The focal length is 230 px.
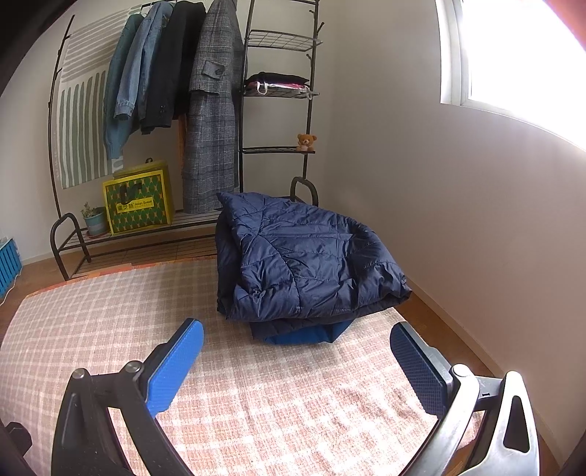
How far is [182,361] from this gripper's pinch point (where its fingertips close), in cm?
7.0

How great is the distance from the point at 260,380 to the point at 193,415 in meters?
0.117

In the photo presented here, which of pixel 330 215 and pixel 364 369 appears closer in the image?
pixel 364 369

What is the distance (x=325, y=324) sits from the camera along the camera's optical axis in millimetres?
326

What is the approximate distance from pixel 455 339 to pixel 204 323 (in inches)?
37.82

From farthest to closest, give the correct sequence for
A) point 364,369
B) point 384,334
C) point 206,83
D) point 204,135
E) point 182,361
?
point 204,135 > point 206,83 > point 384,334 > point 364,369 > point 182,361

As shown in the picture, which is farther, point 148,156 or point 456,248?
point 148,156

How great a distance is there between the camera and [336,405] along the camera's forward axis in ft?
0.885

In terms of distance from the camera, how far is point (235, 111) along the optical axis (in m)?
0.848

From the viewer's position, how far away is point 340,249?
39.0 centimetres

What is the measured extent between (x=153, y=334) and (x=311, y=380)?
11.50 inches

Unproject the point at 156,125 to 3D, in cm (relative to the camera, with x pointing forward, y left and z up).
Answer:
(59.5, 49.2, 45.7)

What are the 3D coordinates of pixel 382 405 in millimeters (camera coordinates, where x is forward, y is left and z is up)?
(265, -133, -229)

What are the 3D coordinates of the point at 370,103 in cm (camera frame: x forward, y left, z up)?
(106.4, -44.9, 89.1)

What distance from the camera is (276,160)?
1488 millimetres

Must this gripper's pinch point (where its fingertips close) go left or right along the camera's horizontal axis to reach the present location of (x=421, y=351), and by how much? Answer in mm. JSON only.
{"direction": "right", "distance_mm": 50}

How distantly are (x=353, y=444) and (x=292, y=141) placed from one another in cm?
162.3

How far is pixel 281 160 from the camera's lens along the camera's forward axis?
149.6 centimetres

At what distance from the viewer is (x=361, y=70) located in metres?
1.030

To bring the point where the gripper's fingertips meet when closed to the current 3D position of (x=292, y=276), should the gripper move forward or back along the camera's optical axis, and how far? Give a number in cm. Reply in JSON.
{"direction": "forward", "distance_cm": 18.1}

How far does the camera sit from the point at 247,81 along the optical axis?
0.813 metres

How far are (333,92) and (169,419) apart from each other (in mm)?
1919

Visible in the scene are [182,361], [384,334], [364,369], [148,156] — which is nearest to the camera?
[182,361]

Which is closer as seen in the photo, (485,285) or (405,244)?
(485,285)

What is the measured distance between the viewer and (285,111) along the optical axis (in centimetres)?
132.4

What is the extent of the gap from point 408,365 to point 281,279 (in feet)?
0.764

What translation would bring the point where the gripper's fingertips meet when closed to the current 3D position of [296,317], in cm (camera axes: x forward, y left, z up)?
(16.5, -0.2, -4.8)
